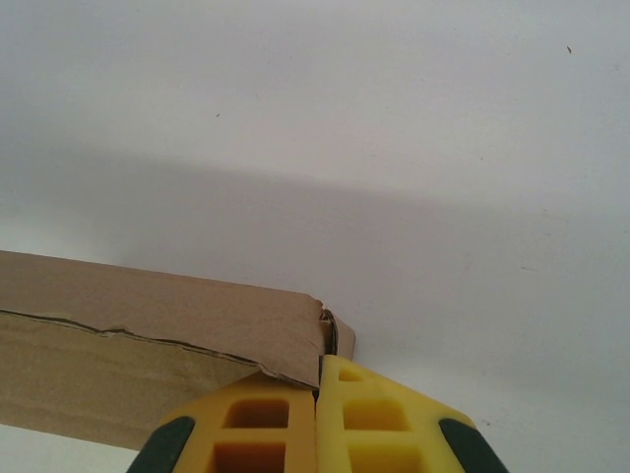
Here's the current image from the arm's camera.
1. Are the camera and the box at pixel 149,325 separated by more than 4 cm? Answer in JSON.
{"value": true}
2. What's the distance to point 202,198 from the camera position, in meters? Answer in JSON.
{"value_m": 0.240}
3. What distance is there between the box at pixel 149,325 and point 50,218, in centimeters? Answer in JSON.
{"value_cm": 20.5}
